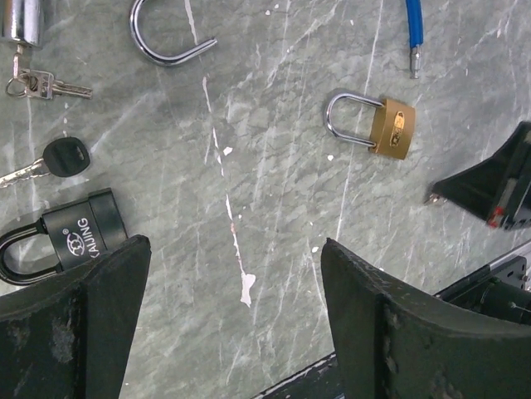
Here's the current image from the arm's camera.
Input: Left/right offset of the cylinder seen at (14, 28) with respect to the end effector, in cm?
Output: left by 13.5 cm
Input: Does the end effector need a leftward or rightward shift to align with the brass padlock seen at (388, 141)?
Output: right
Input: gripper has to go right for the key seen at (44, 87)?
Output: no
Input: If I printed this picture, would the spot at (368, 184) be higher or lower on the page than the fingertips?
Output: higher
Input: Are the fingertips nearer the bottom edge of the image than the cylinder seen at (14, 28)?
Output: yes
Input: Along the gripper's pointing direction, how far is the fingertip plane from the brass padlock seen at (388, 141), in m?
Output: about 0.205 m
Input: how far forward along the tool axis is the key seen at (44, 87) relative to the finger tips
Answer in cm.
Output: about 12.9 cm
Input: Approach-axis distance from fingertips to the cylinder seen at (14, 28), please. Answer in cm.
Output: about 13.1 cm
